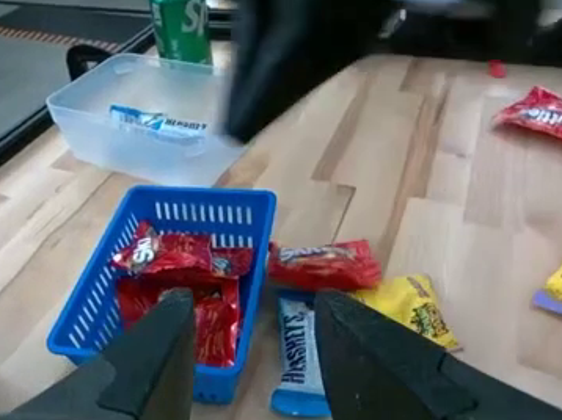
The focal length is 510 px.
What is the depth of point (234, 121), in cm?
23.4
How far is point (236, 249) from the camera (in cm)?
38.1
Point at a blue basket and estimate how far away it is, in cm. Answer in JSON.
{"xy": [225, 213], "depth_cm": 37.8}
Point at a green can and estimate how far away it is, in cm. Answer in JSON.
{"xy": [179, 10], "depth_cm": 56.6}
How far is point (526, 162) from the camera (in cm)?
44.7
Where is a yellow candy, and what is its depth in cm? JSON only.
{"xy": [402, 300], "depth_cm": 32.6}
